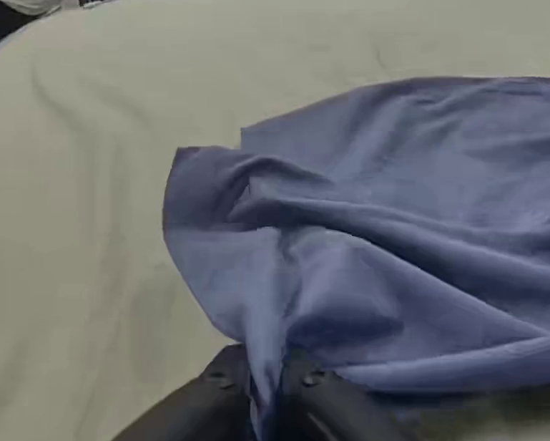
(1) Which one is deeper in the image, the surface at (x=190, y=86) or the surface at (x=246, y=117)?
Solution: the surface at (x=190, y=86)
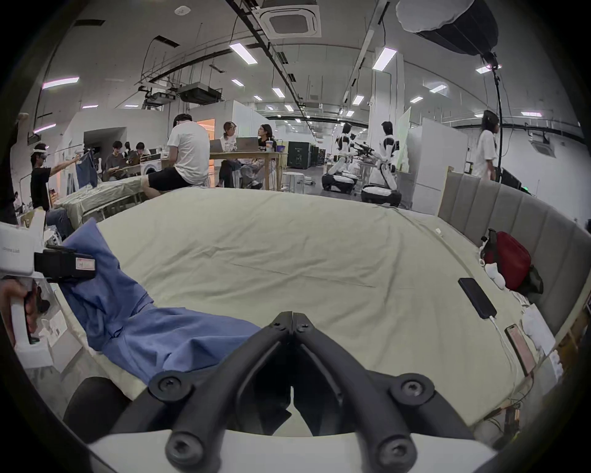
(2) Which one is deeper in the image, the surface at (x=352, y=172) or the surface at (x=193, y=236)?
Solution: the surface at (x=352, y=172)
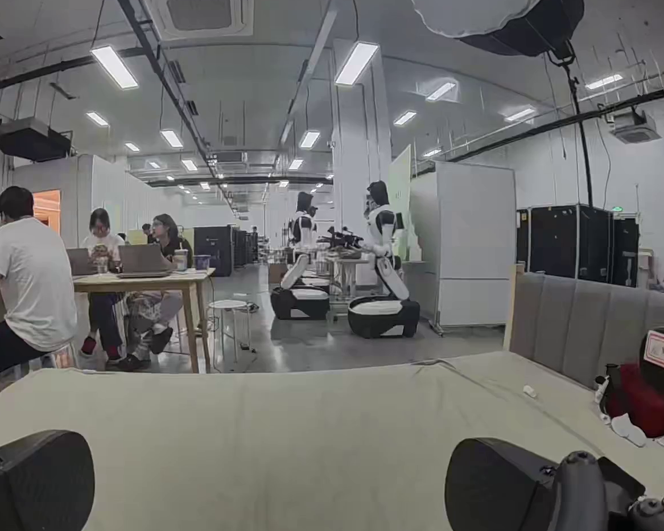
(3) Which one is deeper in the image, the surface at (x=13, y=145) or the surface at (x=54, y=179)?
Solution: the surface at (x=54, y=179)
